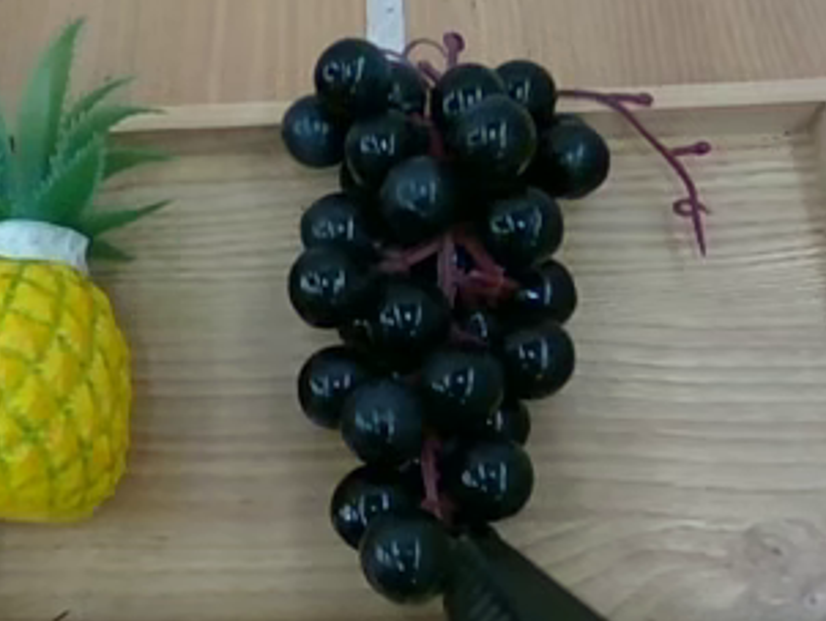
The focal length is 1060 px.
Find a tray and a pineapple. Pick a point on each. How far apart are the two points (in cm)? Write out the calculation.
Tray: pixel (750, 504), depth ≈ 26.6 cm
Pineapple: pixel (9, 370), depth ≈ 24.3 cm
Gap in the image plane ≈ 18.4 cm
Depth gap = 26.6 - 24.3 = 2.3 cm
Total distance = √(gap in the image plane² + depth gap²) = √(18.4² + 2.3²) = 18.5 cm
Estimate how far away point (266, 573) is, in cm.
27.2
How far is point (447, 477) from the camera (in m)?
0.25
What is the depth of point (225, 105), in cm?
31.8
